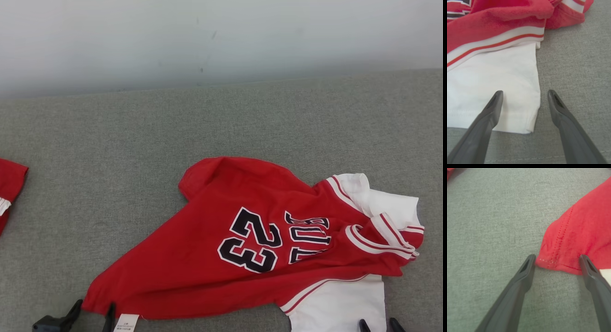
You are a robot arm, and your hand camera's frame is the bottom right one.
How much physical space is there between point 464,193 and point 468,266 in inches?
4.42

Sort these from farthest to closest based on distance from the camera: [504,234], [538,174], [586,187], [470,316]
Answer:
1. [538,174]
2. [586,187]
3. [504,234]
4. [470,316]

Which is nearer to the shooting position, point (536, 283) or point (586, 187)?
point (536, 283)

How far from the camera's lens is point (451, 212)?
0.150 meters

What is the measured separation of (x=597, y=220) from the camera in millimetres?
102

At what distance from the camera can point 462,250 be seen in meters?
0.119

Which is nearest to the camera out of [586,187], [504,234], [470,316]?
[470,316]

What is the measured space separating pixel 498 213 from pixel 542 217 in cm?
5.0

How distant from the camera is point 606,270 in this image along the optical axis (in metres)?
0.088

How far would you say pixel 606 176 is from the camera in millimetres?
157

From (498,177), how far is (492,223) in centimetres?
9.6

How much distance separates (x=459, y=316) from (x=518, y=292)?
53mm

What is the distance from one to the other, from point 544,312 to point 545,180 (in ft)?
0.560

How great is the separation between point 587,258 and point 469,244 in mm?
113

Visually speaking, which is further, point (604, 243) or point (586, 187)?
point (586, 187)

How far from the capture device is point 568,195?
13.8cm

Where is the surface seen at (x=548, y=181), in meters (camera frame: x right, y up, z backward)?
(0.029, 0.099, -0.160)

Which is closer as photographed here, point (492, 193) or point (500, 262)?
point (500, 262)

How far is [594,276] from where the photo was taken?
71 mm

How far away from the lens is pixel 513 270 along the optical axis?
0.332ft

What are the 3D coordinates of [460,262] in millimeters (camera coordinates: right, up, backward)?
(-61, -11, -113)

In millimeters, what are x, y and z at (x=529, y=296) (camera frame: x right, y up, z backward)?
(0, -37, -89)

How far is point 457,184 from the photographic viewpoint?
0.186 meters
